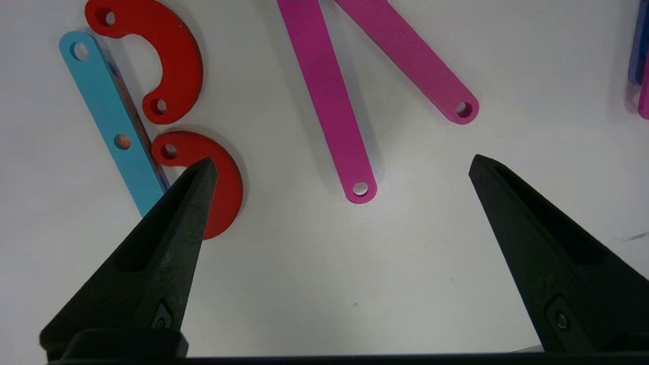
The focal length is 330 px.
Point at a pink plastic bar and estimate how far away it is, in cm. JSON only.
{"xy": [348, 145], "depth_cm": 19.1}
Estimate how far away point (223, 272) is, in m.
0.23
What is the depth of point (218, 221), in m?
0.21
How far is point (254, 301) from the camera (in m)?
0.24
